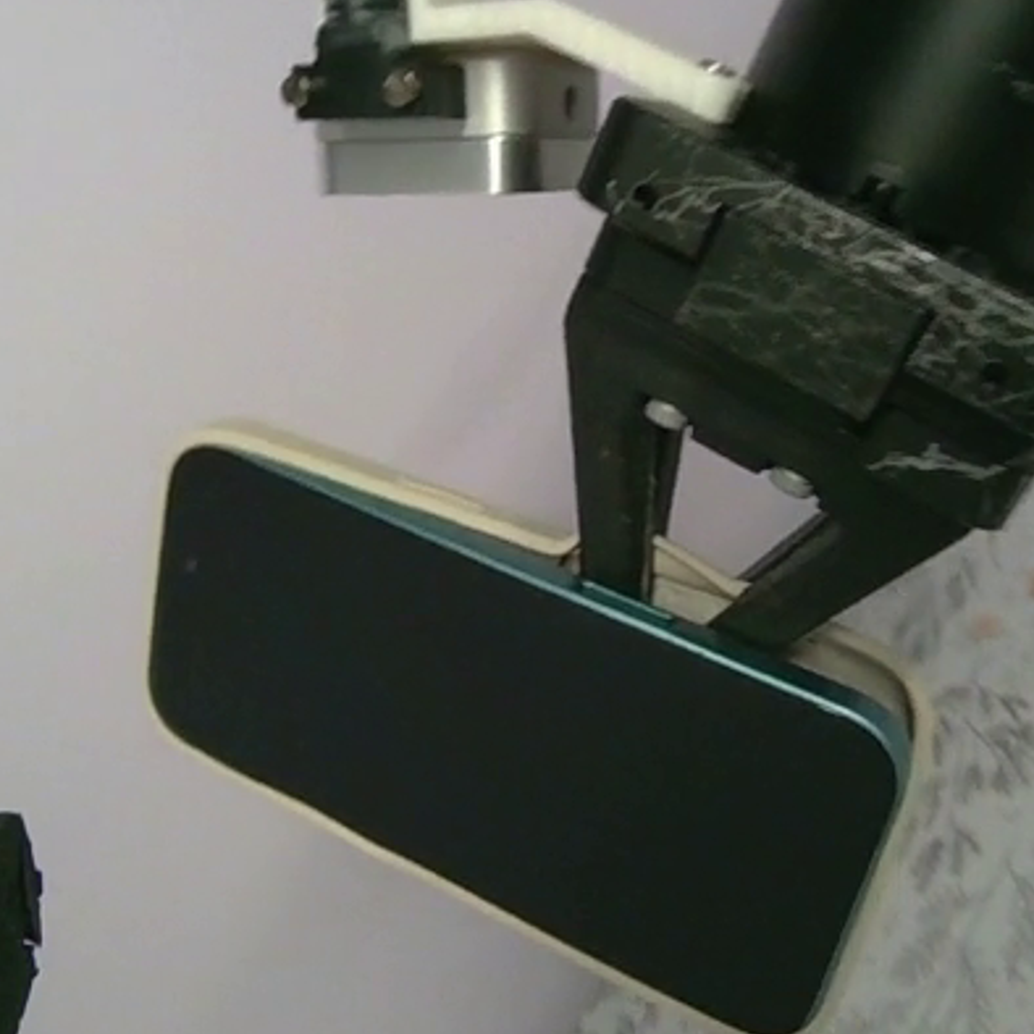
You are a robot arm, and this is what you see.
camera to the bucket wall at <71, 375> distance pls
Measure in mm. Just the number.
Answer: Not in view.
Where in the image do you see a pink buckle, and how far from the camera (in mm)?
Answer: Not in the image.
Point to the screen, then give the depth in mm.
Answer: <534, 744>, 203 millimetres
